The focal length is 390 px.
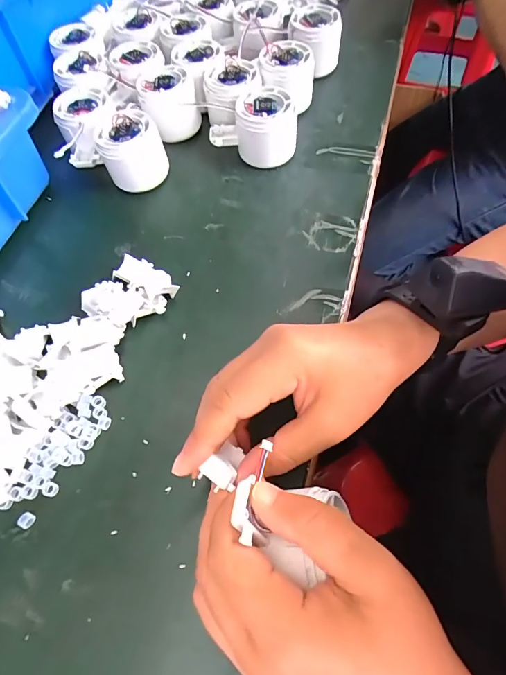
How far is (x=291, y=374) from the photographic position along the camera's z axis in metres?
0.20

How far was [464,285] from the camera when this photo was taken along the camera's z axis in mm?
212

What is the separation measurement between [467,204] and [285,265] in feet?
1.61

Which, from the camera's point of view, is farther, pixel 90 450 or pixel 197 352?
pixel 197 352

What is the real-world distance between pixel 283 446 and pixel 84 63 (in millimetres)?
434

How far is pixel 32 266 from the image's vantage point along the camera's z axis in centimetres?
36.8

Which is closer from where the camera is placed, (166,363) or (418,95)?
(166,363)

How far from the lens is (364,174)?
0.38 metres

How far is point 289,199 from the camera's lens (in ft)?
1.23

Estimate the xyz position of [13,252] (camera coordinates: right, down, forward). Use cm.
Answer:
(-23.1, -8.2, 37.8)

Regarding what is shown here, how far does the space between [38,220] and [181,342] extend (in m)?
0.21

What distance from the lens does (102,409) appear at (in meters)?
0.29

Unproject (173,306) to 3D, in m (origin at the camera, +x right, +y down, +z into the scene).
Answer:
(-0.065, -0.025, 0.323)

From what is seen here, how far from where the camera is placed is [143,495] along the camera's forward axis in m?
0.26

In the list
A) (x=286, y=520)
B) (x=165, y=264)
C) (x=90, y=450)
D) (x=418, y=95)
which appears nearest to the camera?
(x=286, y=520)

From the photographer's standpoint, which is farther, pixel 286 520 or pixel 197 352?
pixel 197 352

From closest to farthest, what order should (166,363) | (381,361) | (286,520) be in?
(286,520), (381,361), (166,363)

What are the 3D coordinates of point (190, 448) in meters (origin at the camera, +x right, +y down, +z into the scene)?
(-0.032, 0.058, 0.204)

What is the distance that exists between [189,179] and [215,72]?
110 millimetres

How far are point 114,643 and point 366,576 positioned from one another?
16.0cm

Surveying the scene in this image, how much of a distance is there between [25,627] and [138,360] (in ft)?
0.57

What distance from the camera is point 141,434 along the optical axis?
0.914 ft

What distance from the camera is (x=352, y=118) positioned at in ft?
1.41
